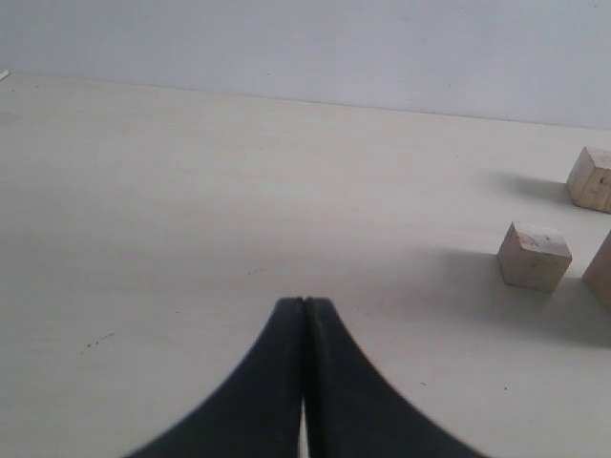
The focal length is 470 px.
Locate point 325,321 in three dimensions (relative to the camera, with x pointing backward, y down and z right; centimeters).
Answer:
(-10.2, 2.5, 0.5)

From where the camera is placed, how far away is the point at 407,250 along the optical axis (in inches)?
16.70

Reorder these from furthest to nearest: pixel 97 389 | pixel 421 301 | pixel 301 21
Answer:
pixel 301 21
pixel 421 301
pixel 97 389

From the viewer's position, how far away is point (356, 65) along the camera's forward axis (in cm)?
65.2

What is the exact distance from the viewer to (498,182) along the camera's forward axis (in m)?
0.543

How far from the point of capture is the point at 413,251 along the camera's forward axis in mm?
424

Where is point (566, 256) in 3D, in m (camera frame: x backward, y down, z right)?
(-0.375, 0.038, 0.208)

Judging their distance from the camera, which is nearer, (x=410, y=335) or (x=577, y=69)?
(x=410, y=335)

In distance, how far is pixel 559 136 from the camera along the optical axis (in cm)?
66.4

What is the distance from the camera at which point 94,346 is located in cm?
31.3

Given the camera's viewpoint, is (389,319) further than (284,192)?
No

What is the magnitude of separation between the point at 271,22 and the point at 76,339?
462 millimetres

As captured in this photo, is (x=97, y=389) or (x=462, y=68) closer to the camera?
(x=97, y=389)

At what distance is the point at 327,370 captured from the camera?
0.272ft

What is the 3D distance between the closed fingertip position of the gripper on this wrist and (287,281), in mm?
260

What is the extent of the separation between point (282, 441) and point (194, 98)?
642mm

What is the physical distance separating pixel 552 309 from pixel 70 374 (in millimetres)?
355

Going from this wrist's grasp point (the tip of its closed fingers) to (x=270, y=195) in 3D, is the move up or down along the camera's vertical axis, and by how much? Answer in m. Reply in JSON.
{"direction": "up", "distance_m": 0.045}

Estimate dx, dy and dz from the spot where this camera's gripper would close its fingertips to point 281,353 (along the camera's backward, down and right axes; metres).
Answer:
(0.032, -0.005, -0.006)

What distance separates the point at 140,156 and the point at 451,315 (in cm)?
35.8

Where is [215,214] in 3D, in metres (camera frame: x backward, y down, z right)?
(-0.443, 0.006, -0.084)

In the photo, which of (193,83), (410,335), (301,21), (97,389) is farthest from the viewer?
(193,83)

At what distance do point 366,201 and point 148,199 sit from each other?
0.216 metres

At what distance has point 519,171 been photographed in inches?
22.43

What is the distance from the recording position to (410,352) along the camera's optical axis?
1.088ft

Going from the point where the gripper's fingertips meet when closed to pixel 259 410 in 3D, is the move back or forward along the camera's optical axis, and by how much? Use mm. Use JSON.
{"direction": "back", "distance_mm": 50}

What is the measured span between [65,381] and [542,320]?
1.121 ft
